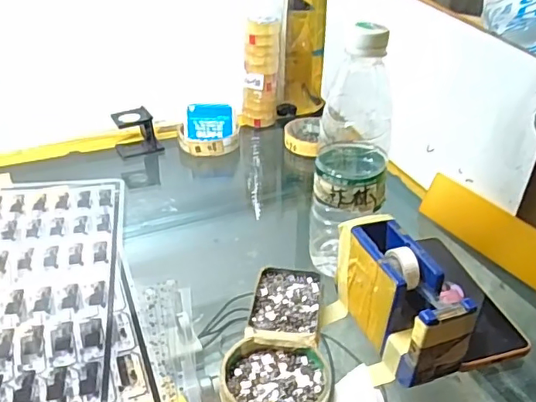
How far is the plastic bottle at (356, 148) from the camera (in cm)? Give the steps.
Endpoints: (361, 20), (333, 277)
Actual size ≈ 22.5 cm
Size in pixels = √((361 - 333)² + (277 - 20)²) = 259 px
Focal length ≈ 530 px
Distance from the camera = focal length × actual size / size in pixels = 530 × 22.5 / 259 = 46.0 cm
